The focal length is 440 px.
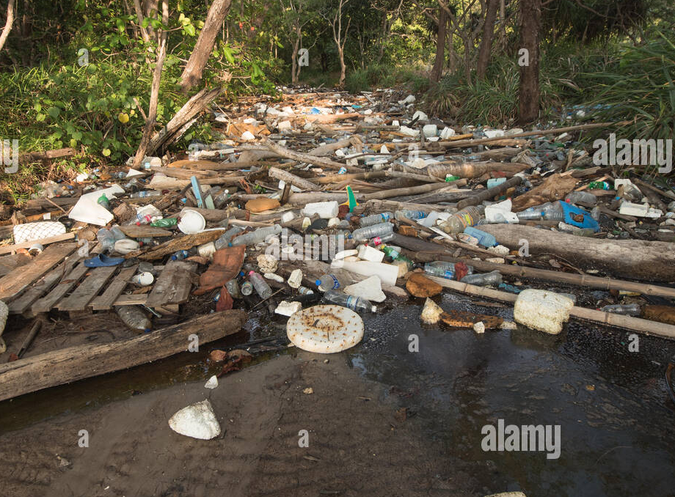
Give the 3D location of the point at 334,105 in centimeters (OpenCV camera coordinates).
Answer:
(-11, -367, 1168)

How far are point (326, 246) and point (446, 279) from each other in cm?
111

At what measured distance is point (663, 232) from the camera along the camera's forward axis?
427 centimetres

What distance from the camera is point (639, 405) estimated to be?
8.00 feet

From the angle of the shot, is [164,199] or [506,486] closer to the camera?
[506,486]

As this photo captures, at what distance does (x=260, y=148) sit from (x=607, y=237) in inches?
193

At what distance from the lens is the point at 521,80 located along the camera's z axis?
7757 mm

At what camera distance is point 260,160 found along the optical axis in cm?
651

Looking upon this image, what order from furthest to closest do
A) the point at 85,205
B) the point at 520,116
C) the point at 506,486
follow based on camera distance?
the point at 520,116 → the point at 85,205 → the point at 506,486

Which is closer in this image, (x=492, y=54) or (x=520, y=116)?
(x=520, y=116)

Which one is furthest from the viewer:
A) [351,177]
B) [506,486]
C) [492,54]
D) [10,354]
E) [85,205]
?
[492,54]

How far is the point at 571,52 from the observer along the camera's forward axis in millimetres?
10985

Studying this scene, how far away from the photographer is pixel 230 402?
242 centimetres

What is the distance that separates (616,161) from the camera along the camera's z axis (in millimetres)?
5504

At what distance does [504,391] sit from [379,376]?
0.71 meters

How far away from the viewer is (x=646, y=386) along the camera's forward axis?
8.48 ft

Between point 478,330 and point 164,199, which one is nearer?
point 478,330

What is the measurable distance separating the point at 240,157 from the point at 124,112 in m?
1.69

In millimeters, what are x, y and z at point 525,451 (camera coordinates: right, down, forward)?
(907, 993, 2130)

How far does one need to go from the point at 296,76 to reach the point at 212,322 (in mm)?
16816

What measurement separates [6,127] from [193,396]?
534 cm

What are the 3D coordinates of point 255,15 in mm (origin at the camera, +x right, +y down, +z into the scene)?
(-2181, -6055, 11809)

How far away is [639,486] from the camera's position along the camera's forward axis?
1938 mm
